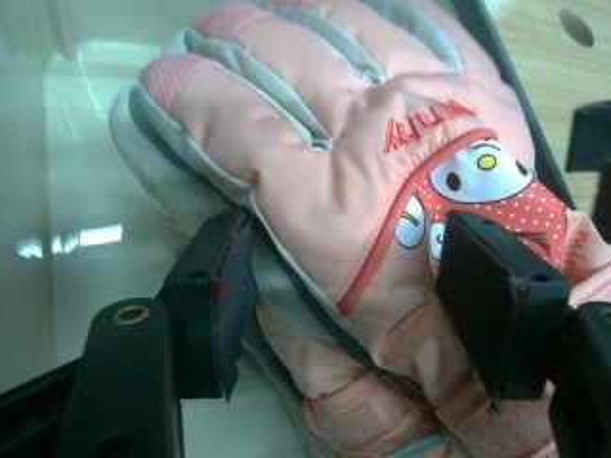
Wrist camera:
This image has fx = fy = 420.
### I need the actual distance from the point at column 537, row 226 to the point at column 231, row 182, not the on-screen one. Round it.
0.07 metres

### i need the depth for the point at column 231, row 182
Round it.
0.10 metres

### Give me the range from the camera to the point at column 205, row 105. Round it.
0.10 metres

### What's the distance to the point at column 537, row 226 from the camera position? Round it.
0.10 metres

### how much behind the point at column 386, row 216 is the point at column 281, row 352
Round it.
0.02 metres

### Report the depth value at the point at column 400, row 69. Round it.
0.12 metres

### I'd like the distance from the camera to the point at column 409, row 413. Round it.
0.11 metres

